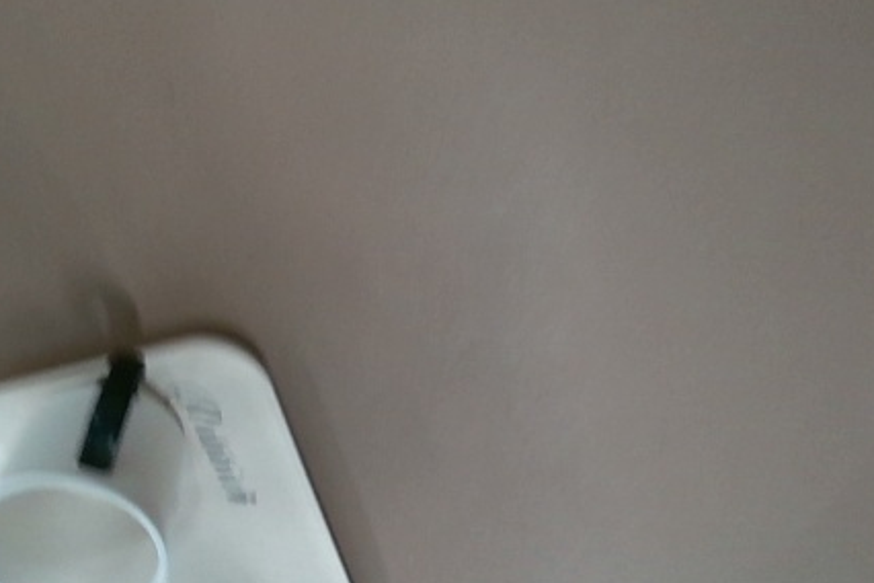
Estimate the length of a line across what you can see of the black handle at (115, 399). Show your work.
Real size ~ 5.9 cm
Endpoints: (93, 468), (131, 351)
Apparent size = sqrt((131 - 93)**2 + (468 - 351)**2) = 123 px
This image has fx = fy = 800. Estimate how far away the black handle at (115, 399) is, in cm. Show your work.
Depth = focal length * real size / apparent size = 800 * 5.9 / 123 = 38.4 cm
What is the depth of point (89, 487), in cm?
34.3
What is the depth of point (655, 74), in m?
0.332
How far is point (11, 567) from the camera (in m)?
0.387
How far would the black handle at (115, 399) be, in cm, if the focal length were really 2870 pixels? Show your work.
Depth = focal length * real size / apparent size = 2870 * 5.9 / 123 = 137.7 cm
